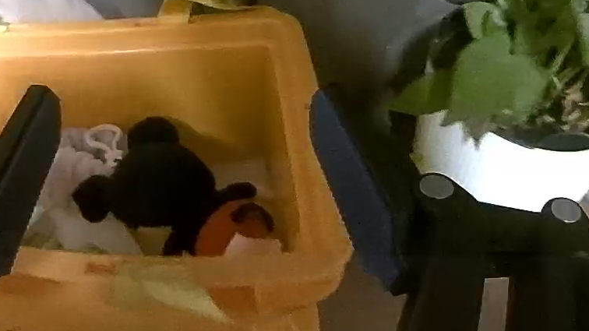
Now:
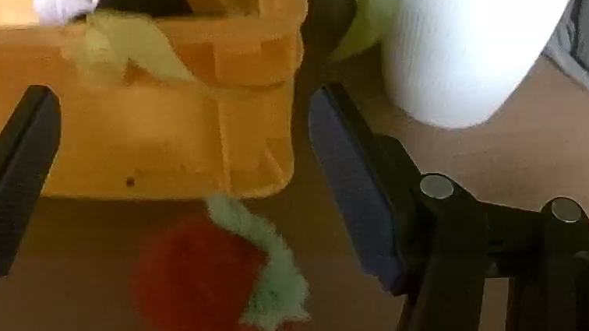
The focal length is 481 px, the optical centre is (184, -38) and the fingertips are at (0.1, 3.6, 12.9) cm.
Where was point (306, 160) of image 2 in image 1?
[328, 319]
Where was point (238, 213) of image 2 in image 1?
out of view
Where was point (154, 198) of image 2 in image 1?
out of view
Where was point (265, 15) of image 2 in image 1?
[308, 245]
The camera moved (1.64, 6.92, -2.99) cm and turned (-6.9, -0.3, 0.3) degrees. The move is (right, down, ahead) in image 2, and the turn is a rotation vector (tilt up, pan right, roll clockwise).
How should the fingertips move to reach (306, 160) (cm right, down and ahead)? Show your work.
Match in image 1: (328, 319)
Lens distortion: too large to triangulate
Estimated depth ≈ 29.2 cm
Right of the camera ≈ 8.1 cm
Down from the camera ≈ 13.0 cm
Offset = (right, down, depth) − fingertips = (8.1, 13.0, 29.2) − (0.1, 3.6, 12.9) = (8.0, 9.4, 16.3) cm
Between the fingers? no
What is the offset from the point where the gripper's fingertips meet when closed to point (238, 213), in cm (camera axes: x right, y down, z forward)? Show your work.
Match in image 1: out of view, so can't triangulate
Estimated depth ≈ 20.4 cm
Right of the camera ≈ 2.5 cm
Down from the camera ≈ 11.8 cm
Offset = (right, down, depth) − fingertips = (2.5, 11.8, 20.4) − (0.1, 3.6, 12.9) = (2.4, 8.2, 7.5) cm
Between the fingers? no
